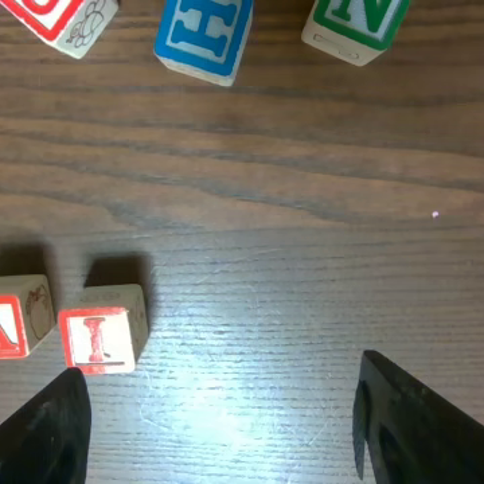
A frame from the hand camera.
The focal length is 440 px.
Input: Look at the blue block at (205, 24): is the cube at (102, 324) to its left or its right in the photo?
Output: left
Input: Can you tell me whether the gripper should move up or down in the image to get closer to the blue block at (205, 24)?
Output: up
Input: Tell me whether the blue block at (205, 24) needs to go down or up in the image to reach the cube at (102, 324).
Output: down
